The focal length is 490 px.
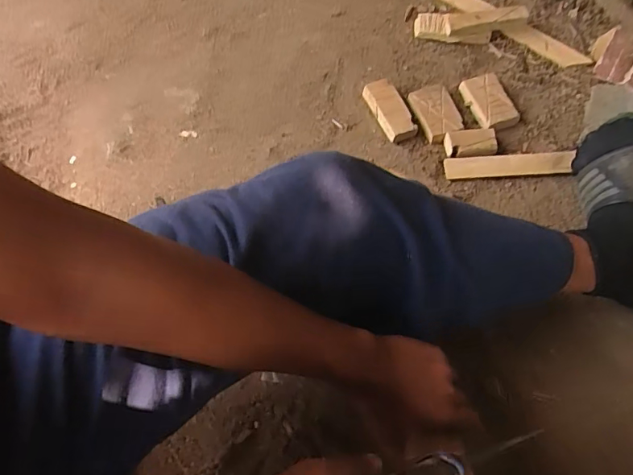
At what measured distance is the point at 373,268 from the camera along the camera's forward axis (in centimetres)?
40.9

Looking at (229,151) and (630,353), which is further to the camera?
(229,151)

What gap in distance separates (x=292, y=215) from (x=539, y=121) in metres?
0.544

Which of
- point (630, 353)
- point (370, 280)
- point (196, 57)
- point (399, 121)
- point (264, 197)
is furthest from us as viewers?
point (196, 57)

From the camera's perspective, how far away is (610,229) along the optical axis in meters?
0.569

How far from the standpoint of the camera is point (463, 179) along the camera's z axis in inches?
27.55

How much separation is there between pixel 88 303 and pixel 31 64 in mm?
747

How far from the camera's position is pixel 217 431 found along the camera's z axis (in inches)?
21.92

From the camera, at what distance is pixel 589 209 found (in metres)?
0.611

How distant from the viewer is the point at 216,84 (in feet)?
2.516

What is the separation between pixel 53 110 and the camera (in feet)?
2.532

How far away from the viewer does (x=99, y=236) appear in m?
0.241

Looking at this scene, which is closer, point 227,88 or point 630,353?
point 630,353

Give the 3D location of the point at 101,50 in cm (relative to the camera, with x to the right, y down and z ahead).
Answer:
(-36.3, -31.5, 81.8)

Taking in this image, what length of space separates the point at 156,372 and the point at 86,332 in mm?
103

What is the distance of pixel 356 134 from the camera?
73.8 cm

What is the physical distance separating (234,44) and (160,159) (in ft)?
0.854

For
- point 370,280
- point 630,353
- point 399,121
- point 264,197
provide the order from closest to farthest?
point 264,197 → point 370,280 → point 630,353 → point 399,121

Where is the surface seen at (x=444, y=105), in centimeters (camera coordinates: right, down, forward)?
(19.1, -19.7, 72.7)

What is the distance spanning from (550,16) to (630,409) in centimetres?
62.8

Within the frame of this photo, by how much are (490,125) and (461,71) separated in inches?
4.98

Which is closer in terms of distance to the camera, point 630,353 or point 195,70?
point 630,353

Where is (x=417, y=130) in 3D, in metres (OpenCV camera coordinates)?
(0.150, -0.159, 0.721)
